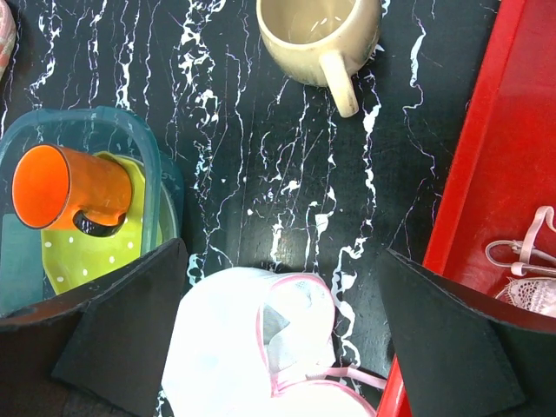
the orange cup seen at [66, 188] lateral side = left
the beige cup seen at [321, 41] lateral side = right
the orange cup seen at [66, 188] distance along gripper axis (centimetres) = 17
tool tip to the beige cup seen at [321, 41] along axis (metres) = 0.18
